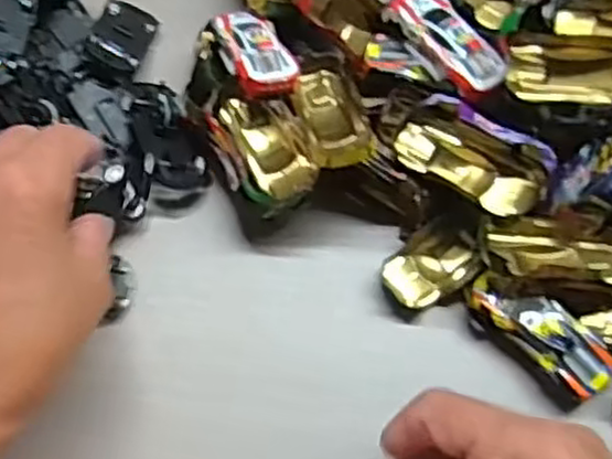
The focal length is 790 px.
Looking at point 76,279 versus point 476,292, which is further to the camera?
point 476,292

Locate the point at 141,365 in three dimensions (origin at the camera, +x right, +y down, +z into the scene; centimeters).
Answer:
(-7.1, 5.9, 33.8)

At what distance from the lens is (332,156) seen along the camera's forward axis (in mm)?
338

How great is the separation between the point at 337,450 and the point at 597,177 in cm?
15.7

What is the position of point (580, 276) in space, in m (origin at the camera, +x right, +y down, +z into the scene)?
(0.113, 0.019, 0.347)

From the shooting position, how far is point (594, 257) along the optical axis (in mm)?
368

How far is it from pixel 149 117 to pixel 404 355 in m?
0.159

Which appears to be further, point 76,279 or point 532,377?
point 532,377

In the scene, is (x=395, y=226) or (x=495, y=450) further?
(x=395, y=226)

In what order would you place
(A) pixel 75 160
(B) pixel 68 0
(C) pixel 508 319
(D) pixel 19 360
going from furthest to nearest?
(B) pixel 68 0 > (C) pixel 508 319 > (A) pixel 75 160 > (D) pixel 19 360

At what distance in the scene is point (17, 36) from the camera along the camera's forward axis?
0.344 metres

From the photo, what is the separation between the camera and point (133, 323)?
0.343 meters

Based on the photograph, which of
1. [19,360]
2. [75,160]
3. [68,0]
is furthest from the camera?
[68,0]

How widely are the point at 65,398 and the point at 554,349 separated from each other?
203 millimetres

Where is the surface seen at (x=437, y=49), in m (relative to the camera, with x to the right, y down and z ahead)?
(0.058, -0.081, 0.361)

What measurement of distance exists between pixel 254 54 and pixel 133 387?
159 mm

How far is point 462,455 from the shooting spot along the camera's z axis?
28.1 cm

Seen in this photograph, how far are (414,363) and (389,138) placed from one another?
0.326 ft

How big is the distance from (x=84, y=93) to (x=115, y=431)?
16.0cm

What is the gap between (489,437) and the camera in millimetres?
273

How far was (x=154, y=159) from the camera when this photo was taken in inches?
14.05

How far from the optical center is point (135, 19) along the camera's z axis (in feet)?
1.331

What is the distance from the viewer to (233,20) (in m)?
0.380
